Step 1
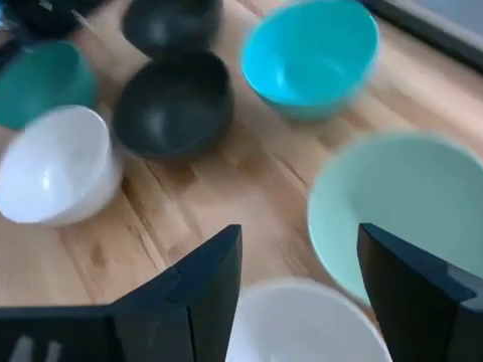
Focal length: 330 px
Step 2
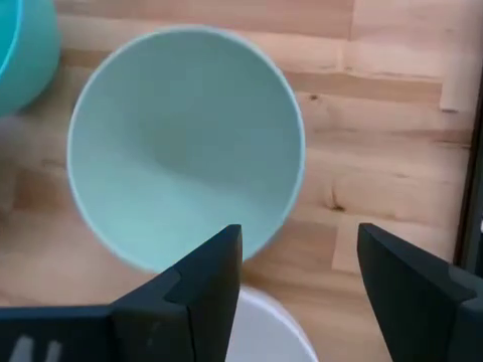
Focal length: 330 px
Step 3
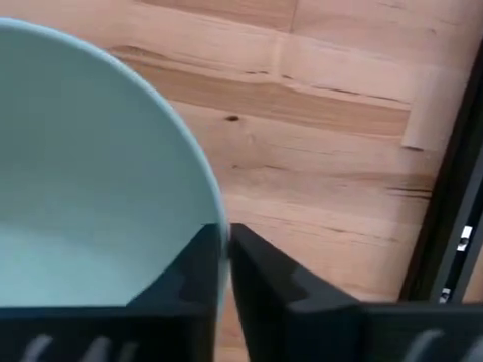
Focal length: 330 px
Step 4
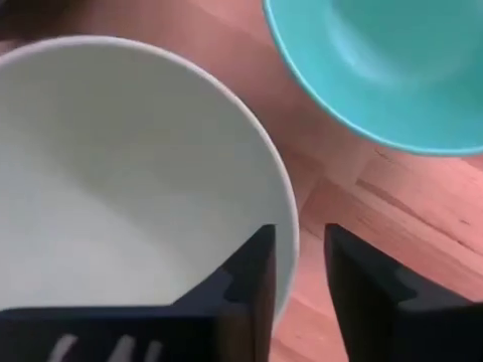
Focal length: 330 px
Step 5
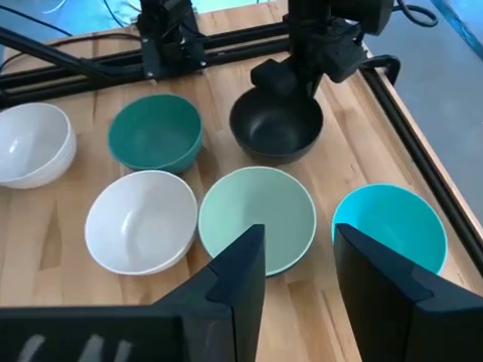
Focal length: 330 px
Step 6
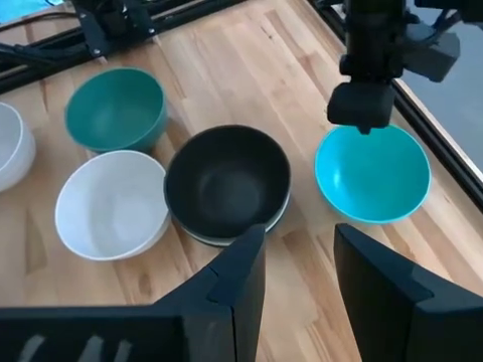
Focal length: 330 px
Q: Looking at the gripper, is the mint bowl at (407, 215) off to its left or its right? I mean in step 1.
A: right
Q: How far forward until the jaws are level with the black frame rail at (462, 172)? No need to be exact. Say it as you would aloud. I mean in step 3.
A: seven centimetres
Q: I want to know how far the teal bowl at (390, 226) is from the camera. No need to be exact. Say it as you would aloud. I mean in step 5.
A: forty-nine centimetres
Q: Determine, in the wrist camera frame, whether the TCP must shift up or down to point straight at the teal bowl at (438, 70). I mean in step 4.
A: up
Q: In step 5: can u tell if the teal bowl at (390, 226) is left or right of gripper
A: right
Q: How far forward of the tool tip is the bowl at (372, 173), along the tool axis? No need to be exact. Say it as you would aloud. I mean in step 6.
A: thirty-seven centimetres
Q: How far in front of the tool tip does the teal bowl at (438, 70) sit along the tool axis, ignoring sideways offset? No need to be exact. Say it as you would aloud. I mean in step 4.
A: ten centimetres
